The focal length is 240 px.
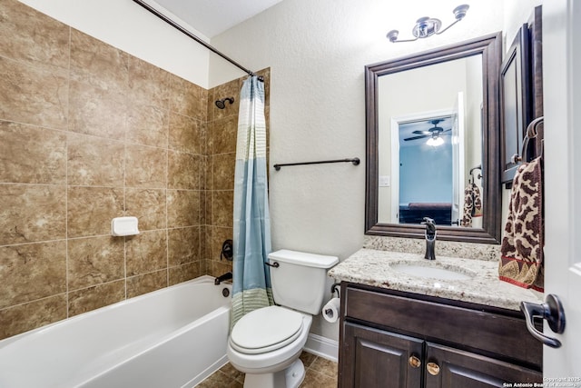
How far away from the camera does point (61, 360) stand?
1355 millimetres

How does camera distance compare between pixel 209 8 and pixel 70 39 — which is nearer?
pixel 70 39

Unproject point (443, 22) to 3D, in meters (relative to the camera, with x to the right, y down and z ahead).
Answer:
(0.84, -0.94, 1.31)

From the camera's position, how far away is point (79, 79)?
1506 millimetres

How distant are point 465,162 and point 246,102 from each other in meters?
1.49

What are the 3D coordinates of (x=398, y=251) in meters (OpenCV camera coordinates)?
(0.63, 0.33, 1.39)

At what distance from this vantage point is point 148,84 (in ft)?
6.12

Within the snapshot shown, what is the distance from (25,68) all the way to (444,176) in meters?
2.39

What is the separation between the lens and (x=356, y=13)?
1557 millimetres

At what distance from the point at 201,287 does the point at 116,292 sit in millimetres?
642

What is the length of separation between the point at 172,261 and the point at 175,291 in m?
0.25

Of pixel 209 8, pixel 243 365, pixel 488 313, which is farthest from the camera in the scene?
pixel 209 8

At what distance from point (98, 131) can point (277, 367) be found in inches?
71.1

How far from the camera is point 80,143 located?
1.51 metres

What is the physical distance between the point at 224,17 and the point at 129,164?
4.83ft

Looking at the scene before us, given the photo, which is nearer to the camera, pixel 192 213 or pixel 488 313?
pixel 488 313

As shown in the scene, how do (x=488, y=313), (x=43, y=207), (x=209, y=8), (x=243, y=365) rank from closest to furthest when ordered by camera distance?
(x=488, y=313) → (x=243, y=365) → (x=43, y=207) → (x=209, y=8)

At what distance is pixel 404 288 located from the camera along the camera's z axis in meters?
0.88

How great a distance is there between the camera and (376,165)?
1469 millimetres

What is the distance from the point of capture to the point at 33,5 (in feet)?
4.39

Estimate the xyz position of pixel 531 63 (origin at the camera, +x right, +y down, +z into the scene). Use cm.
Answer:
(86, -47, 86)

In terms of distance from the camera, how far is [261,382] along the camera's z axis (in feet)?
4.17

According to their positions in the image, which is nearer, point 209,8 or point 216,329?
point 216,329
